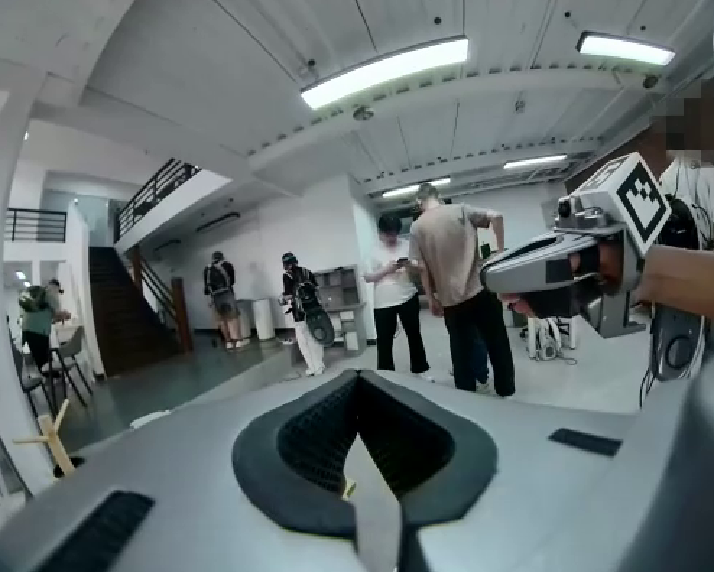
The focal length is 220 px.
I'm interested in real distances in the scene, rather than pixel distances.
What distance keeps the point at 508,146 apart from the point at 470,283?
11.220ft

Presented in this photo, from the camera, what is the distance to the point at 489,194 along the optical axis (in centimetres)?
446.5

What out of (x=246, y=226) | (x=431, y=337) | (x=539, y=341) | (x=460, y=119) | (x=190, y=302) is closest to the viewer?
(x=539, y=341)

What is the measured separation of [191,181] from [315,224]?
7.245ft

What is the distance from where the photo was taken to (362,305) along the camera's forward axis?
10.977ft

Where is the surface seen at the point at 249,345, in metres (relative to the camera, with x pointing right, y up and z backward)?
(-1.781, -1.027, -3.393)

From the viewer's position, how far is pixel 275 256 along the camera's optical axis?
384.4 cm

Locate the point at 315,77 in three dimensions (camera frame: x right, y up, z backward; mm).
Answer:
(-352, 1769, -1354)

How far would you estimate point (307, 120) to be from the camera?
1949 mm

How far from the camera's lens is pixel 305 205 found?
355.1 centimetres

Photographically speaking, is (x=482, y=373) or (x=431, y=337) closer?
(x=482, y=373)

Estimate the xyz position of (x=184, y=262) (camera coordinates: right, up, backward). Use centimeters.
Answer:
(-448.8, 52.7, -476.4)

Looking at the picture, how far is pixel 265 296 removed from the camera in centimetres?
401.7

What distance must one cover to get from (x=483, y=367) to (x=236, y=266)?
4503mm

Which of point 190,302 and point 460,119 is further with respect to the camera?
point 190,302

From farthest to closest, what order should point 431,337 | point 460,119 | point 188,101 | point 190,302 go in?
point 190,302
point 431,337
point 460,119
point 188,101

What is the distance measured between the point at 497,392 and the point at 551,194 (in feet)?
17.481

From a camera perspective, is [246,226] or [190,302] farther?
[190,302]

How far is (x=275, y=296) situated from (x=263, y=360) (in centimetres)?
149.8

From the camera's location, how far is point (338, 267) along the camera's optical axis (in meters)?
3.404

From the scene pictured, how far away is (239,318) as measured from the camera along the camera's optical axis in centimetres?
349.3

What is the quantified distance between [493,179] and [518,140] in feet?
4.991

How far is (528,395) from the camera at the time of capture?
4.658ft
